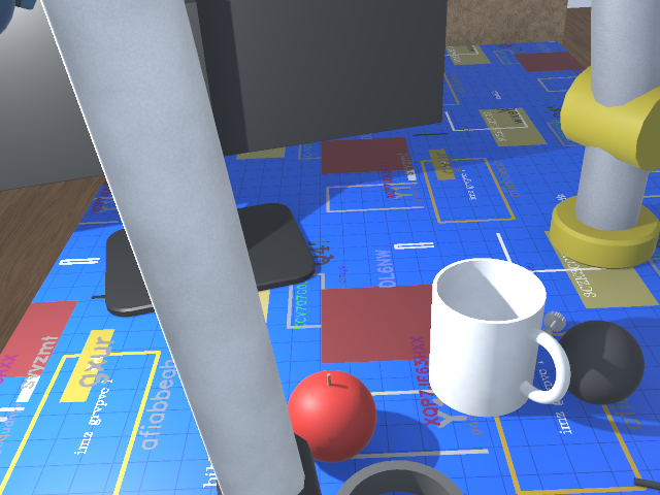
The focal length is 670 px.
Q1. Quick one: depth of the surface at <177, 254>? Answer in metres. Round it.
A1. 0.24 m

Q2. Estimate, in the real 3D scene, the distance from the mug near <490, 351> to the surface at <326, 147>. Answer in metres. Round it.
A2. 0.55 m

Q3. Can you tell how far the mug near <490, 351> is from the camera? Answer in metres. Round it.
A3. 0.50 m

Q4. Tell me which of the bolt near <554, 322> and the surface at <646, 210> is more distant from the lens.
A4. the surface at <646, 210>

